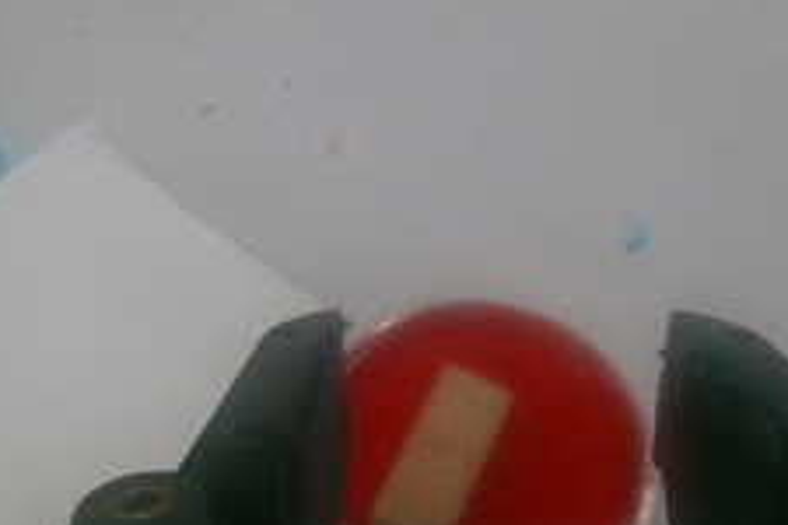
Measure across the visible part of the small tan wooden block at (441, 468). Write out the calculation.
Physical span ≈ 1.6 cm
Endpoints: (403, 449), (475, 485)
Span in the image = √((475 − 403)² + (485 − 449)²) = 80 px
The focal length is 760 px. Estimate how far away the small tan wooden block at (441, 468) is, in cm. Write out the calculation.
Distance from the camera = focal length × physical span ÷ span in the image = 760 × 1.6 ÷ 80 = 15.2 cm
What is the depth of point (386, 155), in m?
0.234
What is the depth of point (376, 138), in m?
0.238
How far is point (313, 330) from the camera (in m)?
0.096
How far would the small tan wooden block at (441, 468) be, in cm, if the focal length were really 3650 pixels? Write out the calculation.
Distance from the camera = focal length × physical span ÷ span in the image = 3650 × 1.6 ÷ 80 = 73.0 cm
